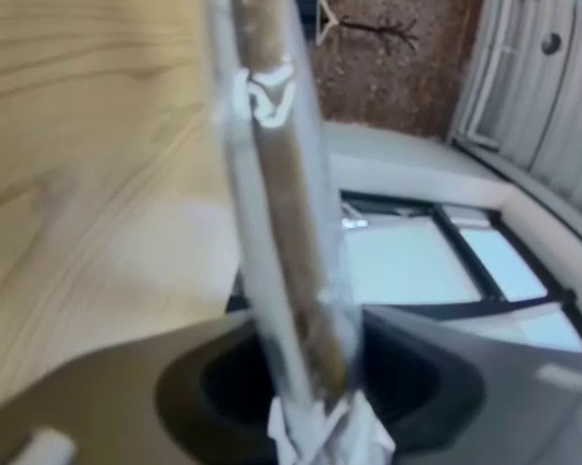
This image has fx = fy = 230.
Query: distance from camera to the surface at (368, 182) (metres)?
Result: 1.449 metres
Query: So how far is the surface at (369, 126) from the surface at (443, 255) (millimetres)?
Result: 1657 millimetres
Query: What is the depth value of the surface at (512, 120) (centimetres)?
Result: 148.4 centimetres
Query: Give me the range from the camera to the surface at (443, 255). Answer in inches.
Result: 50.5 inches
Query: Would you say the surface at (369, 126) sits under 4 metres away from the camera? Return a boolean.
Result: true
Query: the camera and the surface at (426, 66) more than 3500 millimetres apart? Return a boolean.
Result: false
